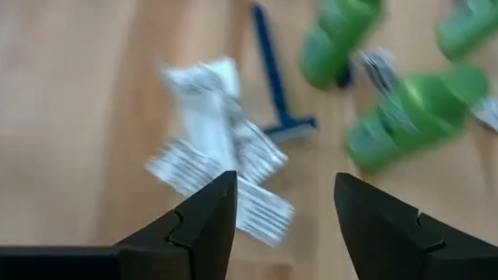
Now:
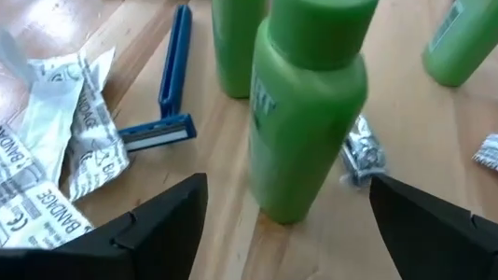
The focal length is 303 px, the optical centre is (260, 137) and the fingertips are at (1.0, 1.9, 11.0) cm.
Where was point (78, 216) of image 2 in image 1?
[264, 191]
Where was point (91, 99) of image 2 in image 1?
[229, 106]
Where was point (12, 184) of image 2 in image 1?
[206, 176]
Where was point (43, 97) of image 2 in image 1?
[194, 109]
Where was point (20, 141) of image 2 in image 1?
[193, 146]
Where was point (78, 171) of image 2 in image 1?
[244, 162]
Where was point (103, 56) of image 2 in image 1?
[224, 66]
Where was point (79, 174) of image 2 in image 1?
[246, 164]
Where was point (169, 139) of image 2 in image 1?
[300, 133]
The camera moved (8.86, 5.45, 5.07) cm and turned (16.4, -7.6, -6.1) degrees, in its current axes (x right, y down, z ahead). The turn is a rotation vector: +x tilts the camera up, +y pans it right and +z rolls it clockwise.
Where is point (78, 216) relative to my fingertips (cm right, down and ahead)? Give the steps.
Same point in image 1: (264, 191)
Lens distortion: small
Without the rotation = (264, 191) rotated by (-16.4, 7.6, 6.1) degrees = (296, 292)
Parallax in x = 296 - 78 = 218 px
Pixels from centre = 296 - 260 = 36 px
Depth = (focal length * move right - pixels from centre * move ahead) / parallax = (303 * 8.86 - 36 * 5.07) / 218 = (2684.58 - 182.52) / 218 = 2502.06 / 218 = 11.5 cm
Right of the camera = (x - centre x) * depth / focal length = (78 - 260) * 11.5 / 303 = -6.9 cm
Down from the camera = (y - centre y) * depth / focal length = (216 - 137) * 11.5 / 303 = 3.0 cm
From the fingertips = (right, down, depth) - fingertips = (-6.9, 3.0, 11.5) - (1.0, 1.9, 11.0) = (-7.9, 1.1, 0.5) cm
Between the fingers? no
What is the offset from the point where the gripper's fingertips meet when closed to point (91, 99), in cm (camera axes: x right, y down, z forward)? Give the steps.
Same point in image 1: (229, 106)
Lens distortion: small
Without the rotation = (229, 106) rotated by (-16.4, 7.6, 6.1) degrees = (268, 192)
Parallax in x = 268 - 91 = 177 px
Pixels from centre = 268 - 260 = 8 px
Depth = (focal length * move right - pixels from centre * move ahead) / parallax = (303 * 8.86 - 8 * 5.07) / 177 = (2684.58 - 40.56) / 177 = 2644.02 / 177 = 14.9 cm
Right of the camera = (x - centre x) * depth / focal length = (91 - 260) * 14.9 / 303 = -8.3 cm
Down from the camera = (y - centre y) * depth / focal length = (99 - 137) * 14.9 / 303 = -1.9 cm
From the fingertips = (right, down, depth) - fingertips = (-8.3, -1.9, 14.9) - (1.0, 1.9, 11.0) = (-9.3, -3.8, 3.9) cm
Between the fingers? no
